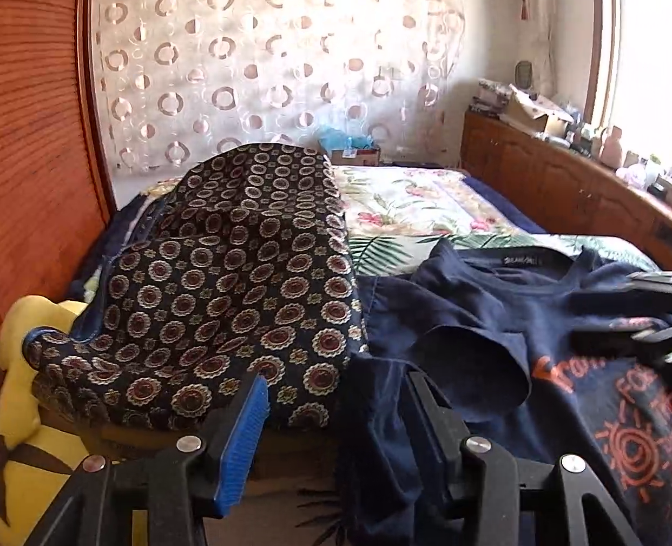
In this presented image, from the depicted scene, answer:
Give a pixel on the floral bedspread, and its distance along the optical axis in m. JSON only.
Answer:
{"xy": [422, 206], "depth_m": 1.085}

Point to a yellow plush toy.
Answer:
[32,423]

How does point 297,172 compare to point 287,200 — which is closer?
point 287,200

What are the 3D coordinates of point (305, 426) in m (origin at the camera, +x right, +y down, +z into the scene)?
(-0.012, 0.059, 0.120)

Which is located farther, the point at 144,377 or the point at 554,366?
the point at 554,366

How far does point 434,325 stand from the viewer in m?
0.237

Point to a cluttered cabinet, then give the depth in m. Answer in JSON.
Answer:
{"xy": [557, 163], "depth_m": 1.341}

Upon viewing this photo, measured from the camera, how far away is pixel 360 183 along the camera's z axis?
4.008 feet

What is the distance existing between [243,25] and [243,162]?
171.3cm

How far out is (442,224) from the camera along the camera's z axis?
3.228 feet

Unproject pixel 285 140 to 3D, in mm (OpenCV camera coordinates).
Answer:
(-294, -782, 1847)

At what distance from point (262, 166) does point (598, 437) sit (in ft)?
1.194

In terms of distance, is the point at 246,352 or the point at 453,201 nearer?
the point at 246,352

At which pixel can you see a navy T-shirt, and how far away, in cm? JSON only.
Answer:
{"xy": [530, 347], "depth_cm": 22.1}

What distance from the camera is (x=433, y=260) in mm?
289

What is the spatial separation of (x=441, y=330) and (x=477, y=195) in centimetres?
120.0

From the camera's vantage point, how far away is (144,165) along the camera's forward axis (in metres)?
1.700

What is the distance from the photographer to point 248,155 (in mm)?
311

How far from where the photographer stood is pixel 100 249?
0.753 m

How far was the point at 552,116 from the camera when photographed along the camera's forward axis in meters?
1.368

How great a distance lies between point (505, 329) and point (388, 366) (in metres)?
0.165
